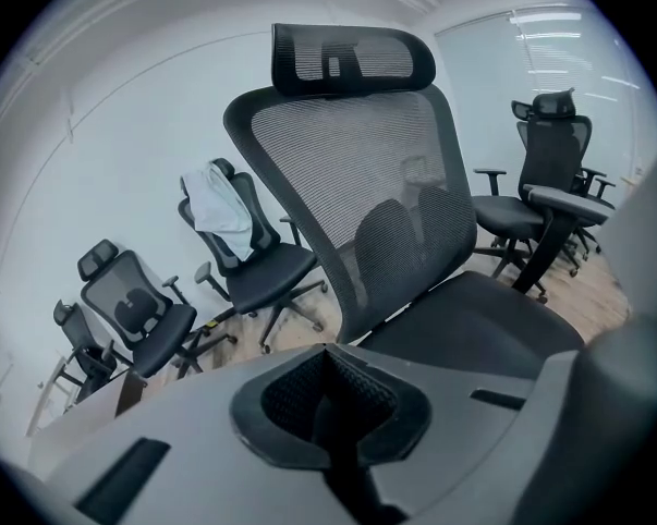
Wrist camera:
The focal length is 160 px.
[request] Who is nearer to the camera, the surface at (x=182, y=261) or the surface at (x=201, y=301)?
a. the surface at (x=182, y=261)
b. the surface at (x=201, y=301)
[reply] a
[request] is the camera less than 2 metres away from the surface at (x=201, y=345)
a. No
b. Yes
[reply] b
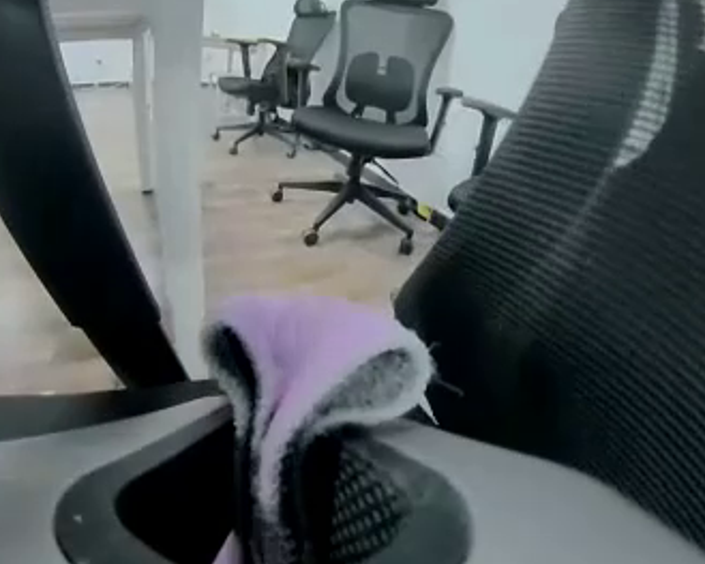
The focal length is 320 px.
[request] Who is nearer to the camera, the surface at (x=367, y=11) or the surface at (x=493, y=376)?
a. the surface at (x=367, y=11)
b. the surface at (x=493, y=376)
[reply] b
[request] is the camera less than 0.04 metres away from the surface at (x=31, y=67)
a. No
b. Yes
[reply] a
